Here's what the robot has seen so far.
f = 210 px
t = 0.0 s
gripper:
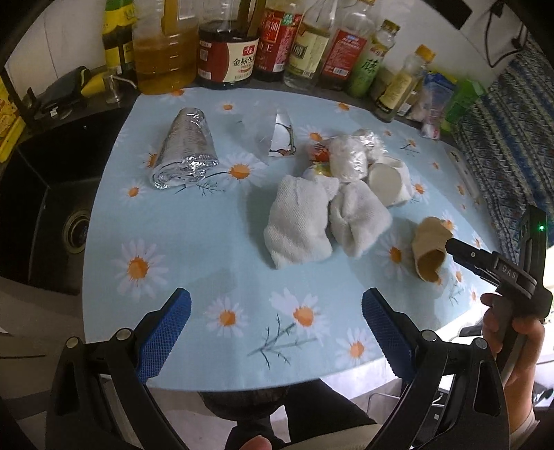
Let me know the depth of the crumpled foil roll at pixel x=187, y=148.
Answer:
17.8 cm
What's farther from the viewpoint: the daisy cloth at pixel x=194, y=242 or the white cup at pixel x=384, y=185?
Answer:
the white cup
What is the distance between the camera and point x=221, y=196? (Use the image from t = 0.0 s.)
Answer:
22.7 cm
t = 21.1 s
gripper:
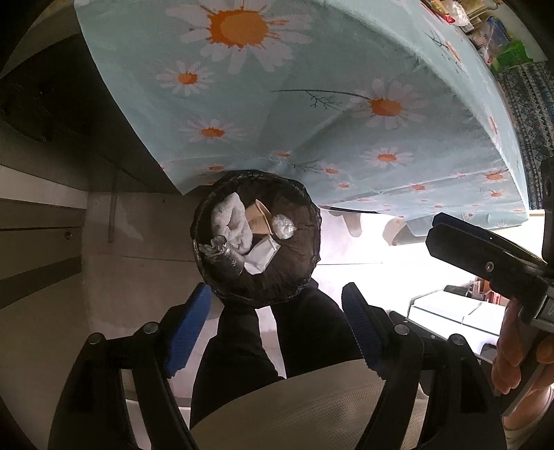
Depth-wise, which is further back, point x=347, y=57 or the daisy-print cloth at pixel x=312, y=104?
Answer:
the daisy-print cloth at pixel x=312, y=104
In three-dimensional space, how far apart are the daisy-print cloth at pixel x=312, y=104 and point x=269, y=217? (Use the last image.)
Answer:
33.7 cm
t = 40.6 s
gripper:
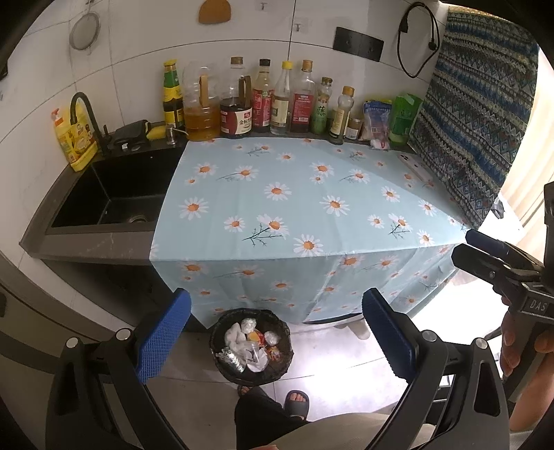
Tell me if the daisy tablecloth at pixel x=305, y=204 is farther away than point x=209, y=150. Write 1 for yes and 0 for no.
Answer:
0
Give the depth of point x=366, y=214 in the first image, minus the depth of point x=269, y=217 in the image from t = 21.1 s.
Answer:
-26.6 cm
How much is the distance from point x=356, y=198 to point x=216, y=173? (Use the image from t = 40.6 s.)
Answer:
34.2 cm
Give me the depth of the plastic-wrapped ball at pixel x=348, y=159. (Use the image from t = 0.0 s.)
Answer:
20.7 cm
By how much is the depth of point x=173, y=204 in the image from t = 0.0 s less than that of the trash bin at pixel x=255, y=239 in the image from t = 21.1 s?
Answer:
24.0 cm
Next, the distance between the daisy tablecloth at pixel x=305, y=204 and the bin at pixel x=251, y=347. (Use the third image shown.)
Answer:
46.3 cm
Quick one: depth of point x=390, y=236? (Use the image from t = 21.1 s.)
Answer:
89.2 cm
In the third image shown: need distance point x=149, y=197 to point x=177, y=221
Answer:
41.3 cm
